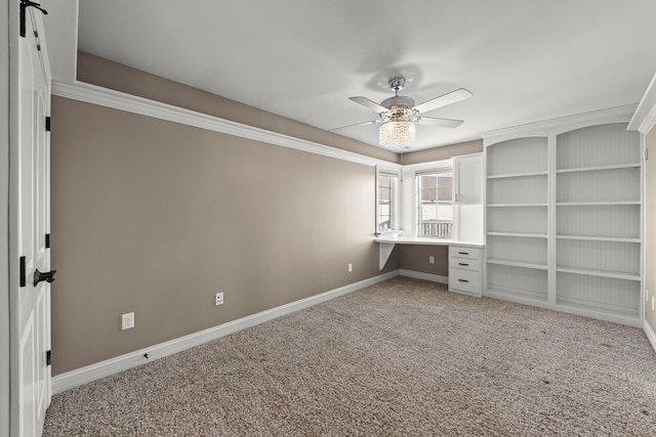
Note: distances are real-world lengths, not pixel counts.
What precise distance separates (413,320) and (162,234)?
2.78 metres

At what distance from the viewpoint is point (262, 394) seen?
2.11m

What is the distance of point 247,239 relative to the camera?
3.28 metres

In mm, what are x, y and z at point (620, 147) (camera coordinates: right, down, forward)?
(3447, -833, 3551)

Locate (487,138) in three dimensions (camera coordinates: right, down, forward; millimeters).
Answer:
(2336, -1172, 4418)

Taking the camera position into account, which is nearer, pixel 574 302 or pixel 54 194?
pixel 54 194

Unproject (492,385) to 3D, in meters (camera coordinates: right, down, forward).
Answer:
(1.21, 1.23, 2.21)

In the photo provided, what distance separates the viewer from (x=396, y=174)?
5.68 m

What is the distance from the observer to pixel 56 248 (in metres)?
2.12

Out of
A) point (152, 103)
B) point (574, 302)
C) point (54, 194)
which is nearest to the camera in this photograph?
point (54, 194)

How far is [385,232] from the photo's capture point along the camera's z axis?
5.35 m

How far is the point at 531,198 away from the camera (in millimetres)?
4234

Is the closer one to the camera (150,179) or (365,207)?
(150,179)

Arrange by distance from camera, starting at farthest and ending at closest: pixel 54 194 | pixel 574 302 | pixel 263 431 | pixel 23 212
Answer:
pixel 574 302
pixel 54 194
pixel 263 431
pixel 23 212

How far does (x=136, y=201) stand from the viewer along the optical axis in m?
2.49

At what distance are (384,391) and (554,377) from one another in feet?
4.45

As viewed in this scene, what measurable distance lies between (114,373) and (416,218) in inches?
193

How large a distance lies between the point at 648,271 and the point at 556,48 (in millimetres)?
2569

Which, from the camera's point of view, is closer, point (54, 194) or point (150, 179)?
point (54, 194)

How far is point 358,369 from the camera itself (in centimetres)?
243

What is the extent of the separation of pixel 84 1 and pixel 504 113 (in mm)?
3936

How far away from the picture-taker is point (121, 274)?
242 cm

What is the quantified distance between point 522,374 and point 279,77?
3162 millimetres
